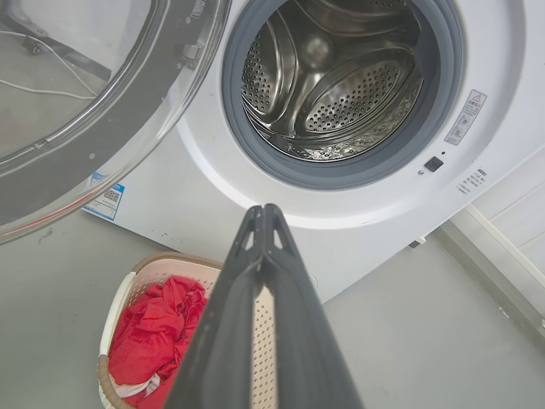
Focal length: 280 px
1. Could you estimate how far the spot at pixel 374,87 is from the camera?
0.751 m
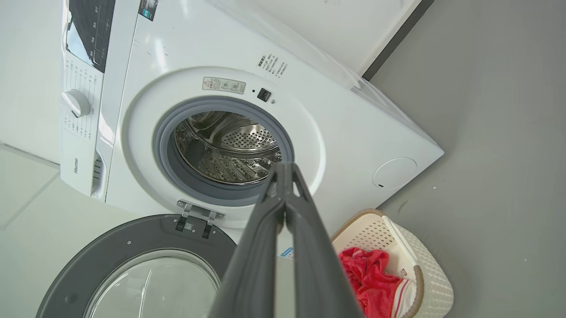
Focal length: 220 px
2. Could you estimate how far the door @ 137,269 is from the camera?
0.503 m
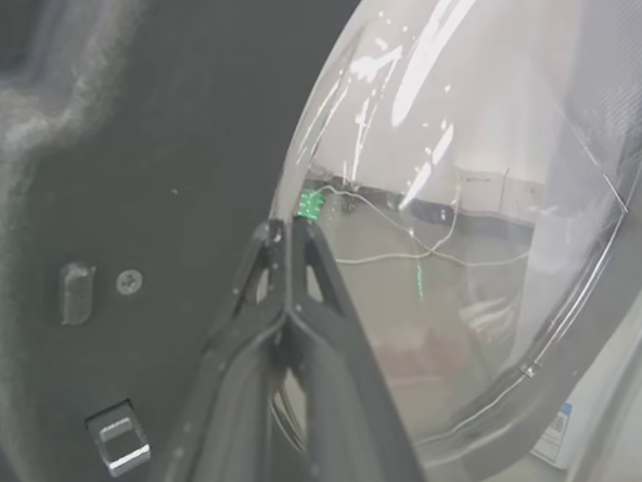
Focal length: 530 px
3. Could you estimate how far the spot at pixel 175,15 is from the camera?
0.118 m
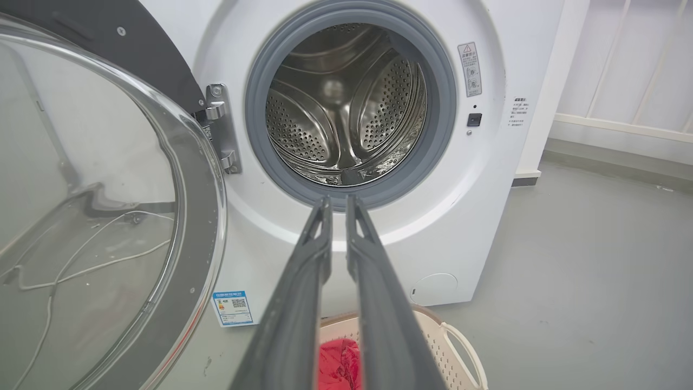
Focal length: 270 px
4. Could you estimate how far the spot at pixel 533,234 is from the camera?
0.930 m
